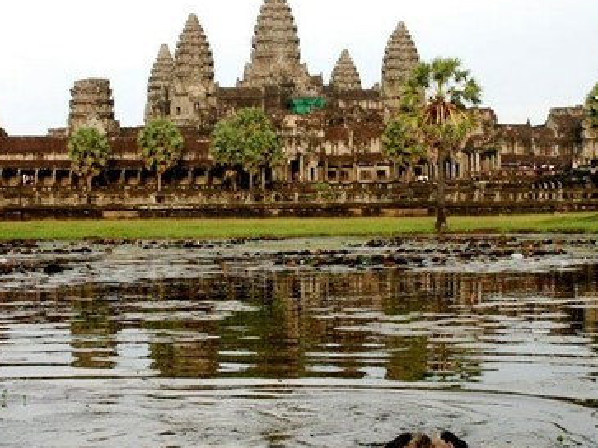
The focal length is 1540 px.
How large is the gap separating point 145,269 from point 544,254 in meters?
12.1

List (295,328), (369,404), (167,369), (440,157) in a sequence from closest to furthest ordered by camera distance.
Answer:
(369,404) < (167,369) < (295,328) < (440,157)

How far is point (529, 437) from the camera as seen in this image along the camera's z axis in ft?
43.5

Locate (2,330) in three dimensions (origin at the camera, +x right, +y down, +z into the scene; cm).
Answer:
(-440, 158, 2272)

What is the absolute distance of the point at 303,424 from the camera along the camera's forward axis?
13.8m

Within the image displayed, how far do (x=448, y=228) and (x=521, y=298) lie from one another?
137 feet

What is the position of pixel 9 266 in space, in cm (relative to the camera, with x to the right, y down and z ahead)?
(-755, 109, 3988)

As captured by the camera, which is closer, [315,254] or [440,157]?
[315,254]

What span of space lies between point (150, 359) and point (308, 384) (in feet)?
9.97

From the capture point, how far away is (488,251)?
155ft

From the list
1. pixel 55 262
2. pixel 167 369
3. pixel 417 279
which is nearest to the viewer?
pixel 167 369

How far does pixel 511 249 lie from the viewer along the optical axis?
47508 millimetres

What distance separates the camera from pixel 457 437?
12707mm

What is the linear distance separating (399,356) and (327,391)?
124 inches

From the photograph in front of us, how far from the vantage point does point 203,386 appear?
1615 centimetres

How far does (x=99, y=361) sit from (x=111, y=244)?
40.5 meters

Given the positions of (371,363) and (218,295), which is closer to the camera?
(371,363)

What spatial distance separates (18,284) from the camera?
33.5 m

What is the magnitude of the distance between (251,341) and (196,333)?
1.48 meters

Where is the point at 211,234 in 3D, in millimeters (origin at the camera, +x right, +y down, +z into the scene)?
(-3741, 459, 65814)

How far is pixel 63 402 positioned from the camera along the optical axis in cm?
1522

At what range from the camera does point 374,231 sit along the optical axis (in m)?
66.8

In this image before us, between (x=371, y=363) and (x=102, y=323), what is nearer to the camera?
(x=371, y=363)
